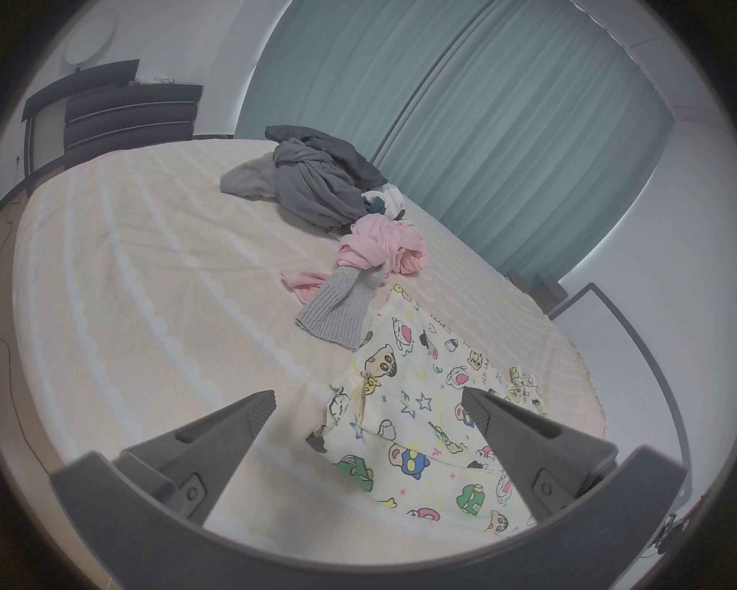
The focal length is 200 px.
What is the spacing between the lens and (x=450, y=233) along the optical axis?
43.14 inches

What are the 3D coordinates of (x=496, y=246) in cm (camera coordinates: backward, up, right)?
(-133.0, 36.9, 97.6)

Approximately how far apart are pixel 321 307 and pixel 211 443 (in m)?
0.206

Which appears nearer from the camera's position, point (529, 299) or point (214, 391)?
point (214, 391)

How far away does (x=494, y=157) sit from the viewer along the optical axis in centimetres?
101.8

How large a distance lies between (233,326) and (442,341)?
331 mm

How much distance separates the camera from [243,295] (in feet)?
0.721

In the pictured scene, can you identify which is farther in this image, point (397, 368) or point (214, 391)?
point (397, 368)

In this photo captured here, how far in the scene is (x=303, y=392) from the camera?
0.187 meters

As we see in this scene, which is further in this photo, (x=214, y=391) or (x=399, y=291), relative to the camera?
(x=399, y=291)

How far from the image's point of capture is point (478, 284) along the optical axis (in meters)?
0.727

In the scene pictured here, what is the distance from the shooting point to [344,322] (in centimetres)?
27.0

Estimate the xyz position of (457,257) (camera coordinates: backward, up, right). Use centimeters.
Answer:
(-81.4, 16.6, 39.0)

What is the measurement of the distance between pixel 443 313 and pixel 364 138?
1.453 meters

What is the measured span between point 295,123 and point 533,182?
190.9 cm

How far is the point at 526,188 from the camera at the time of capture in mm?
1029

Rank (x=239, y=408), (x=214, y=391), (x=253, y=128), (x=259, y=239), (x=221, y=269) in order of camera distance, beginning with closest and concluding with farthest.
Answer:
(x=239, y=408), (x=214, y=391), (x=221, y=269), (x=259, y=239), (x=253, y=128)

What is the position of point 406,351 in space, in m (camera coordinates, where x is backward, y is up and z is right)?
(-0.275, -0.080, 0.054)

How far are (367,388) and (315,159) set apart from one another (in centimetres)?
36.0

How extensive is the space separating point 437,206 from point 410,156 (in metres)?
0.400

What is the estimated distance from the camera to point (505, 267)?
1434mm

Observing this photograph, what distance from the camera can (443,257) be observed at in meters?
0.702

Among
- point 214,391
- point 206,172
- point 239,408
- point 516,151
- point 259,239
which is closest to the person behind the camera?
point 239,408
